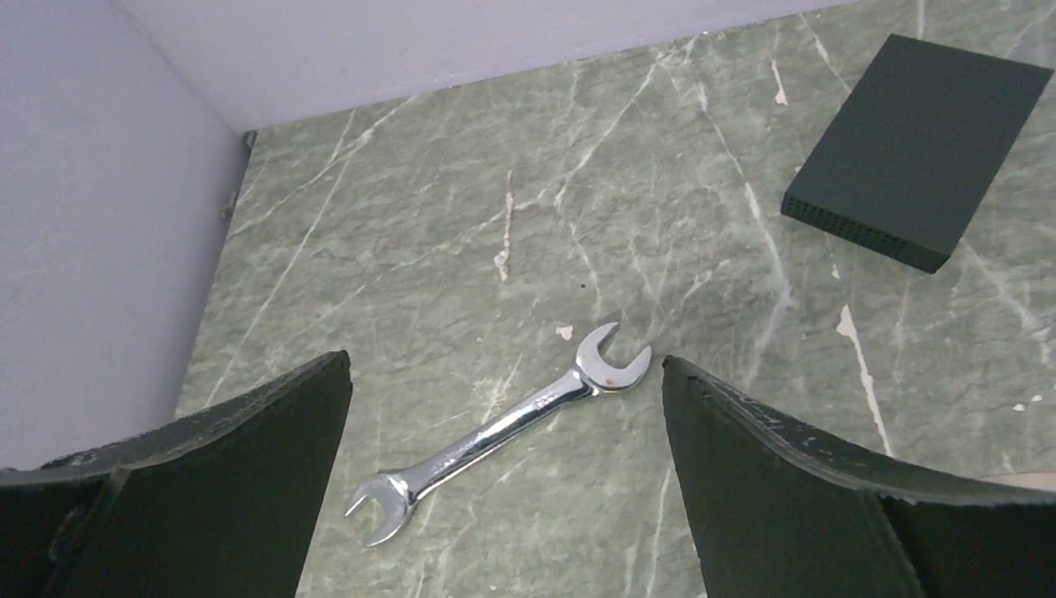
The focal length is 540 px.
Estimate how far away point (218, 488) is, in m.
0.086
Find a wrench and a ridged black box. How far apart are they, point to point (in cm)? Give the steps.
Wrench: pixel (397, 486), depth ≈ 35.2 cm
Ridged black box: pixel (892, 181), depth ≈ 33.9 cm
Offset across the image ≈ 37.4 cm
Depth offset = 35.2 - 33.9 = 1.3 cm
Straight-line distance = √(offset across the image² + depth offset²) = √(37.4² + 1.3²) = 37.4 cm
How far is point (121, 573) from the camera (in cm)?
6.6
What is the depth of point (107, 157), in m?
0.437
